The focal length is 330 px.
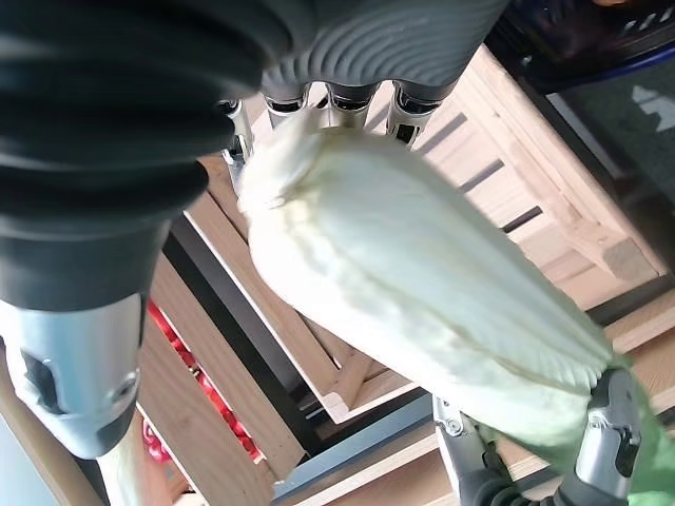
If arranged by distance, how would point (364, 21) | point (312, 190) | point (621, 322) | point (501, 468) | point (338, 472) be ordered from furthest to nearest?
point (338, 472) → point (621, 322) → point (501, 468) → point (312, 190) → point (364, 21)

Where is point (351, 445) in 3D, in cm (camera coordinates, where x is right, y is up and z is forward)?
(4.1, -23.3, 45.0)

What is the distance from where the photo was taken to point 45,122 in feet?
0.13

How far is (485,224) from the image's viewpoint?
11.5 cm

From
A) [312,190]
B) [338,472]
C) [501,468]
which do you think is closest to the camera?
[312,190]

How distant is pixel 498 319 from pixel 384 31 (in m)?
0.09

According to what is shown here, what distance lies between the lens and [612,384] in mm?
131

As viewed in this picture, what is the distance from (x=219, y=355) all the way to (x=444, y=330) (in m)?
0.39

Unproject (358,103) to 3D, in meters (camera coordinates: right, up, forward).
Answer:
(0.014, 0.062, 0.127)

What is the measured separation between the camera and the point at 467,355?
0.376 feet

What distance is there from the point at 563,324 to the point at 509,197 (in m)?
0.37

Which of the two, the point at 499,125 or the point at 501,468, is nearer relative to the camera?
the point at 501,468

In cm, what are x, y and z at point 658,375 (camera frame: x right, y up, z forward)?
(31.5, -9.9, 31.4)

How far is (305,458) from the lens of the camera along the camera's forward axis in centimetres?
45.6

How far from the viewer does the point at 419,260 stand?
10.3 centimetres

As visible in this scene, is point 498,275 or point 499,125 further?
point 499,125

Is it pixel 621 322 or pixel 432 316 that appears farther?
pixel 621 322

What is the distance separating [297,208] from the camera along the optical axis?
0.10 meters

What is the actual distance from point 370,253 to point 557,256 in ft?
1.40

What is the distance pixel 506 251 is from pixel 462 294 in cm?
2.5

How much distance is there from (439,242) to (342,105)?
0.07 metres

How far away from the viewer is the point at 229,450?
402mm

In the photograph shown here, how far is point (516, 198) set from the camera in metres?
0.44
